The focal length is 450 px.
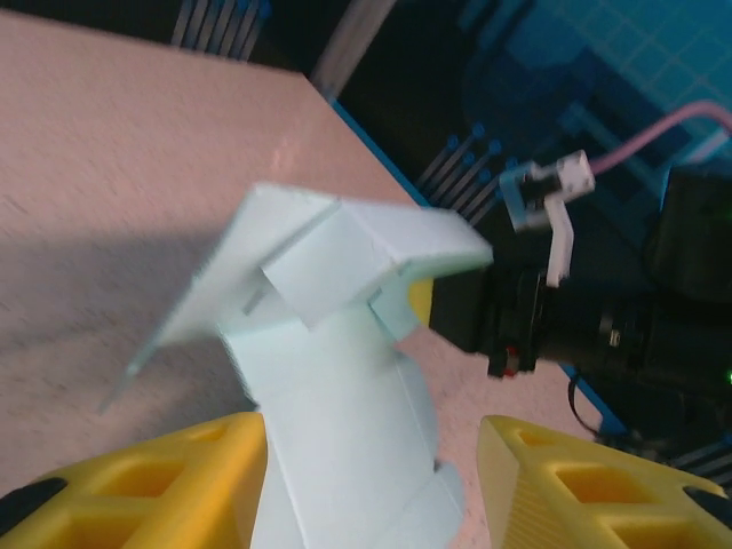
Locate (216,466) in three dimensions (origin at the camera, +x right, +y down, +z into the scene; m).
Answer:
(-0.023, 0.030, 0.068)

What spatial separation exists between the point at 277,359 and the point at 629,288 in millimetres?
207

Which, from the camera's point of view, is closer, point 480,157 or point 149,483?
point 149,483

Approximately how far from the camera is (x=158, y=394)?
283 millimetres

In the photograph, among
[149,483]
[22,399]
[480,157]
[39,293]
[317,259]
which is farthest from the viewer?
[480,157]

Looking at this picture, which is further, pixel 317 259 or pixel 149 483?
pixel 317 259

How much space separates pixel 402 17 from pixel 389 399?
627mm

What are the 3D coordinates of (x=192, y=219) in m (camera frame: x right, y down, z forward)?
(-0.156, -0.049, 0.400)

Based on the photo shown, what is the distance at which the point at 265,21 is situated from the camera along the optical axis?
2.085 ft

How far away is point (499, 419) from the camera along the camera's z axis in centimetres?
8.5

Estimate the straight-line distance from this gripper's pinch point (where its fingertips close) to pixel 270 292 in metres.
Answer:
0.137

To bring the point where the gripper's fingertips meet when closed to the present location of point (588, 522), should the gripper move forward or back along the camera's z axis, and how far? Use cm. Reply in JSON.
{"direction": "back", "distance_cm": 3.8}

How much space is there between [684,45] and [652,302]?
0.434 metres

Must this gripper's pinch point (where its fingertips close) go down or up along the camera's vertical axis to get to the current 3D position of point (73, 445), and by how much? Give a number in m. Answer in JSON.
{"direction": "down", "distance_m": 0.059}

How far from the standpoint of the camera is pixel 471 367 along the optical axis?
0.489m

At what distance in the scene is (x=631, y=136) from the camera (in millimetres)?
551

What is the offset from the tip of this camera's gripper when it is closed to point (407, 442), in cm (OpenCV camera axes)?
(2.9, 8.7, 22.8)

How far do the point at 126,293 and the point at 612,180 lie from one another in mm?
568

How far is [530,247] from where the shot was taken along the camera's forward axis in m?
0.649

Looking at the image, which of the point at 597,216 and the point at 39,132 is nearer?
the point at 39,132

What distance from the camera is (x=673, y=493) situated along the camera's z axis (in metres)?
0.061

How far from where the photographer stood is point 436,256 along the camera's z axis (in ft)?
0.723

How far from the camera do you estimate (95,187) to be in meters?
0.362

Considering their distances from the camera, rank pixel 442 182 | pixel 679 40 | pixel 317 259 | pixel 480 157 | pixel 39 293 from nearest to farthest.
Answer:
1. pixel 317 259
2. pixel 39 293
3. pixel 679 40
4. pixel 480 157
5. pixel 442 182

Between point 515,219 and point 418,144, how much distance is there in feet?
1.587

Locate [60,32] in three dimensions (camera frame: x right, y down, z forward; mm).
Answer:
(-324, -256, 467)

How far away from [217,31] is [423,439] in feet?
1.900
